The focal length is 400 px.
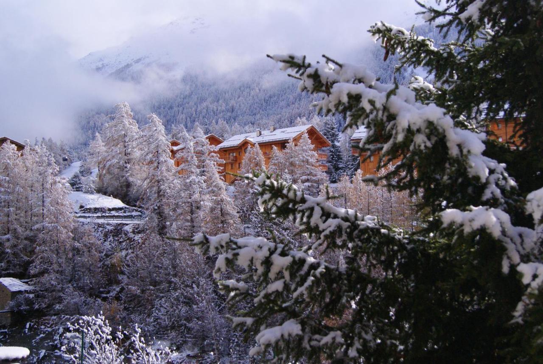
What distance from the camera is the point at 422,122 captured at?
281 centimetres

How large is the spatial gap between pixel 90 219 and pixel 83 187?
1407 centimetres

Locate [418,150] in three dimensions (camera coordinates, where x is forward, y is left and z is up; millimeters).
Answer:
(2918, -1076, 230)

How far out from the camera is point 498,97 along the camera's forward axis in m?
4.38

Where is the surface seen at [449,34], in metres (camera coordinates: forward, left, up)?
(5.06, -2.26, 1.88)

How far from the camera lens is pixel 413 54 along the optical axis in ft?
15.7

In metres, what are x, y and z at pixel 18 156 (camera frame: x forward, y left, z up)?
(42.62, 27.19, 2.68)

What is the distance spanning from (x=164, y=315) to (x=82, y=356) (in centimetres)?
1195

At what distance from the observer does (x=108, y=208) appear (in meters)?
41.5

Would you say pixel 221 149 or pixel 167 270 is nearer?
pixel 167 270

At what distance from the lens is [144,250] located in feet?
93.7

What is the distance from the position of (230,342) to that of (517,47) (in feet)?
67.1

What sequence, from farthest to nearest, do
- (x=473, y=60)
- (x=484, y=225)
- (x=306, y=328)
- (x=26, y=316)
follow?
(x=26, y=316)
(x=473, y=60)
(x=306, y=328)
(x=484, y=225)

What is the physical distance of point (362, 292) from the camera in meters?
3.92

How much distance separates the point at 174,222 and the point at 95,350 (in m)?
11.9

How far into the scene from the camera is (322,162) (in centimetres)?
5147

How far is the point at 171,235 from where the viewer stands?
2675cm

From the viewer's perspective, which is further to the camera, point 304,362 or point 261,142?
point 261,142

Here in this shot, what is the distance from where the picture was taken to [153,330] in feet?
78.2

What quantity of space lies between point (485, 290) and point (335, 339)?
56.8 inches

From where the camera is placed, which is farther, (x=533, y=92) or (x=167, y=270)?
(x=167, y=270)

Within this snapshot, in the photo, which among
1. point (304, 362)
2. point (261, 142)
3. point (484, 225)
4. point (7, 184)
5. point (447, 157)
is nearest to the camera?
point (484, 225)

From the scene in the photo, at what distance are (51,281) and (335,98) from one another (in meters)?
30.1
